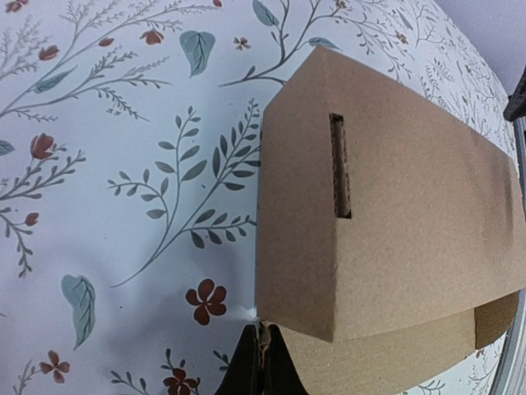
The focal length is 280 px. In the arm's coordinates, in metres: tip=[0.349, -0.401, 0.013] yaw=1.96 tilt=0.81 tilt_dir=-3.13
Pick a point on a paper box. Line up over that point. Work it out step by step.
Paper box: at (391, 232)
Going straight down, the gripper lands at: (261, 338)
Error right in the image ~ 0.024 m
Error up in the image ~ 0.035 m
Image right, in the arm's axes = (cos(yaw), sin(yaw)) = (cos(1.96), sin(1.96)) = (-0.379, 0.925)
Image up, in the arm's axes = (-sin(yaw), cos(yaw)) = (-0.925, -0.379)
Move = error right * image right + error up * image up = 0.024 * (-0.379, 0.925) + 0.035 * (-0.925, -0.379) = (-0.041, 0.009) m
New position = tip + move = (0.349, -0.401) + (-0.041, 0.009) = (0.308, -0.392) m
Distance to move = sqrt((-0.041)**2 + 0.009**2) = 0.042 m
Lined up before moving (within 0.02 m)? 0.042 >= 0.02, so no
